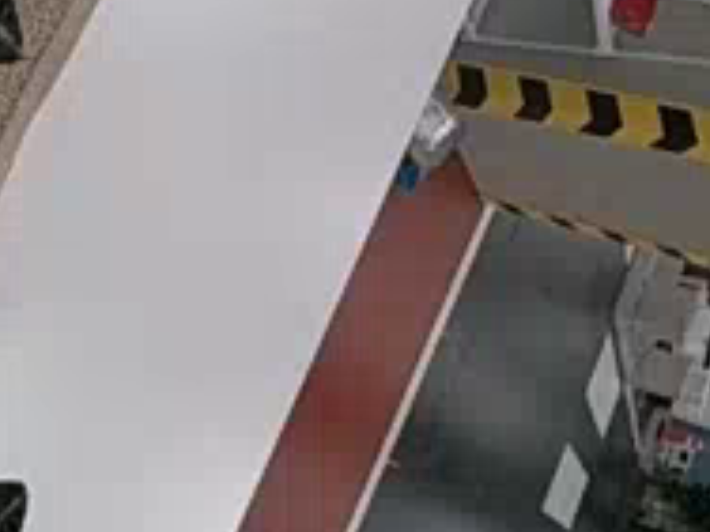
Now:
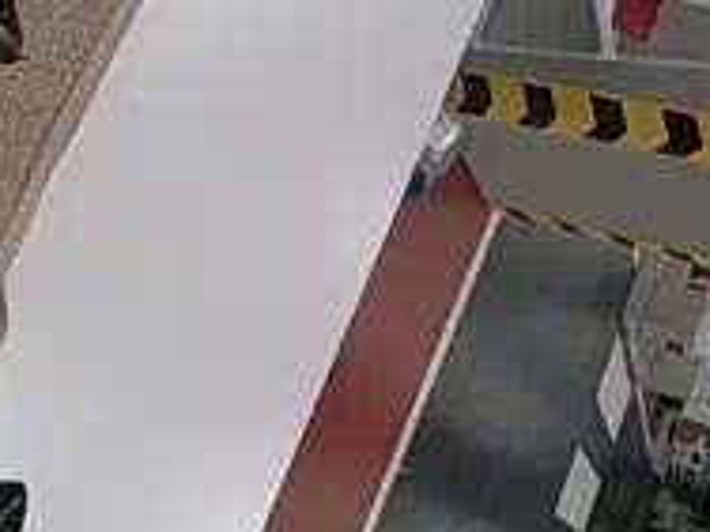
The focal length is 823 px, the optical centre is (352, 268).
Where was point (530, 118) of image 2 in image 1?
[525, 111]
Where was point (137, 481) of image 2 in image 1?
[117, 456]
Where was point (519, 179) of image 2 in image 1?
[513, 172]
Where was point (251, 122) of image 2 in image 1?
[241, 86]
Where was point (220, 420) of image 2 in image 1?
[205, 396]
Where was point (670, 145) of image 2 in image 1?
[665, 141]
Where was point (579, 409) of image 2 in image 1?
[568, 406]
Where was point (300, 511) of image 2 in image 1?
[288, 502]
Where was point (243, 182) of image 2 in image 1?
[232, 149]
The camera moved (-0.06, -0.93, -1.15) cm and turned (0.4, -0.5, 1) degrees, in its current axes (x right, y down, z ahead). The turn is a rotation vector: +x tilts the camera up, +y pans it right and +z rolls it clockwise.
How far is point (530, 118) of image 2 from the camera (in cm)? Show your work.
Match in image 1: (525, 111)
Lens distortion: small
Corrected for the turn = (525, 111) rotated by (-0.4, 0.5, -1) degrees = (530, 114)
Shift in y = 114 - 118 = -4 px, too small to triangulate
Depth by eye ≈ 224.1 cm
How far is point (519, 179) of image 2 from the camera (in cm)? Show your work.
Match in image 1: (513, 172)
Lens distortion: small
Corrected for the turn = (513, 172) rotated by (-0.4, 0.5, -1) degrees = (519, 175)
Shift in y = 175 - 179 = -4 px, too small to triangulate
Depth by eye ≈ 263.8 cm
